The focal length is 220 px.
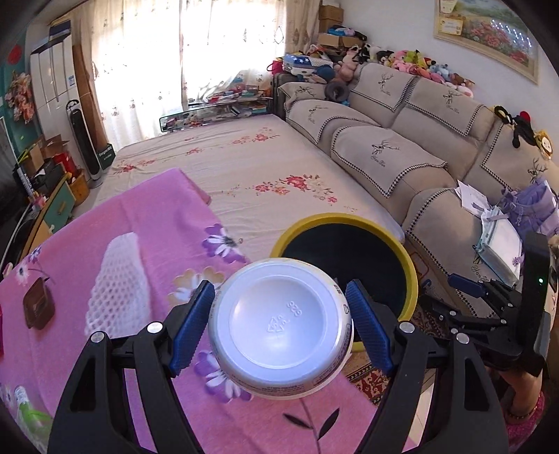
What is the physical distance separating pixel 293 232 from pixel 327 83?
2066 millimetres

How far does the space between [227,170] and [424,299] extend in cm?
133.5

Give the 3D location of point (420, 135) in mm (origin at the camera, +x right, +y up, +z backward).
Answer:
(1033, 680, -1184)

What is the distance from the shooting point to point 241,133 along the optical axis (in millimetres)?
1784

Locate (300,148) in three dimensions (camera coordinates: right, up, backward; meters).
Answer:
(0.181, 0.637, -1.584)

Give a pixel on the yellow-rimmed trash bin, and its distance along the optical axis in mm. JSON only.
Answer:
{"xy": [410, 275], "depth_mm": 287}

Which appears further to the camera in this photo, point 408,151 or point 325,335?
point 408,151

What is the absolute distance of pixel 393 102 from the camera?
1.349 meters

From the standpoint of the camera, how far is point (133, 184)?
125.8 centimetres

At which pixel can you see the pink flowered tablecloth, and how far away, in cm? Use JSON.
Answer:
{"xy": [122, 216], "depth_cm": 27.4}

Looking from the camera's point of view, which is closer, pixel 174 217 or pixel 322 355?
pixel 322 355

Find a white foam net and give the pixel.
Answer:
(119, 279)

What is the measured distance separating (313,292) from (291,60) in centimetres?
236.3

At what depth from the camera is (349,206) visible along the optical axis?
1113 mm

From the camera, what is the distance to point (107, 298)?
178 millimetres

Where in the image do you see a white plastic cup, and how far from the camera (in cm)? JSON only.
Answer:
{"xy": [279, 328], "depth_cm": 8.0}

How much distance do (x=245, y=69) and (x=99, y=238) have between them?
2.659 metres

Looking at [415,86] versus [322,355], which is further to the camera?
[415,86]

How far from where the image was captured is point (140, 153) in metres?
1.608

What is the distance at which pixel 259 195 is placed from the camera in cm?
116.3

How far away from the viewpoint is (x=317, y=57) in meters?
1.904
